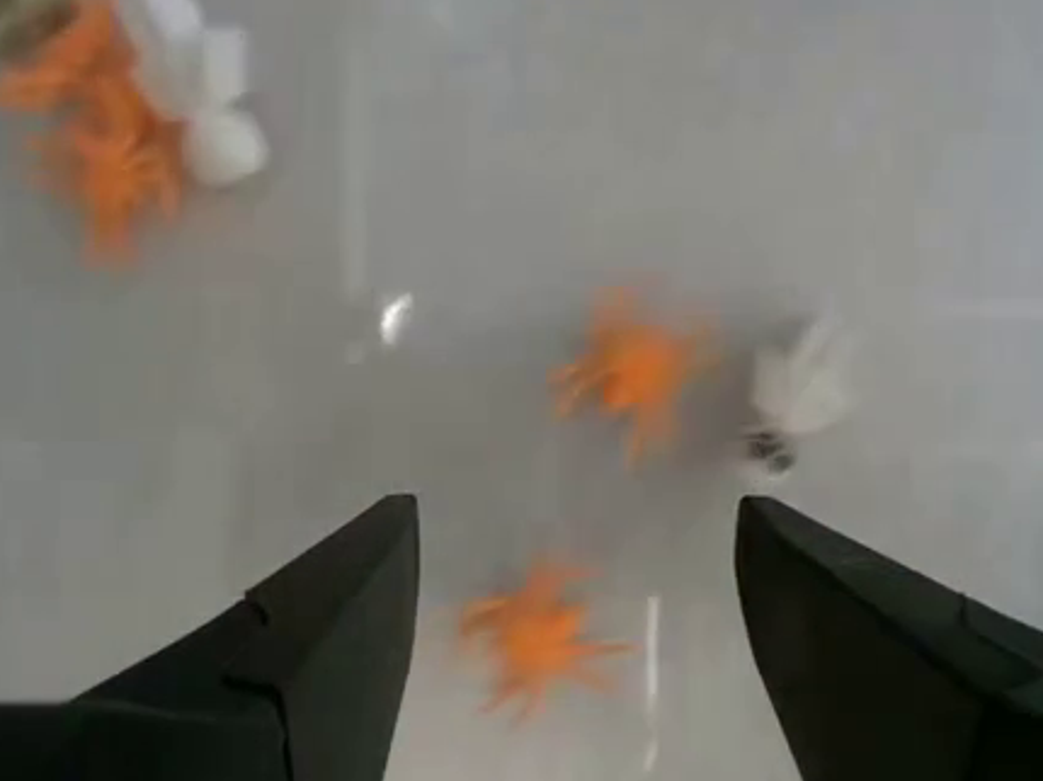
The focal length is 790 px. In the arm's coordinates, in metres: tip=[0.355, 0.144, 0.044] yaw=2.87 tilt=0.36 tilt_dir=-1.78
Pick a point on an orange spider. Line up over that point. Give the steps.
Orange spider: at (529, 622)
Where the gripper would land: (579, 502)
Offset right in the picture ≈ -0.010 m
Offset up in the picture ≈ -0.024 m
Picture right, in the arm's axes = (cos(yaw), sin(yaw)) = (cos(2.87), sin(2.87)) = (-0.963, 0.268)
Picture up, in the arm's axes = (-sin(yaw), cos(yaw)) = (-0.268, -0.963)
Move = offset right × picture right + offset up × picture up = -0.010 × (-0.963, 0.268) + (-0.024) × (-0.268, -0.963) = (0.016, 0.020) m
Goal = tip + move = (0.355, 0.144) + (0.016, 0.020) = (0.371, 0.164) m
Distance to move = √(0.016² + 0.020²) = 0.026 m
Lined up already (within 0.02 m)? 0.026 ≥ 0.02, so no
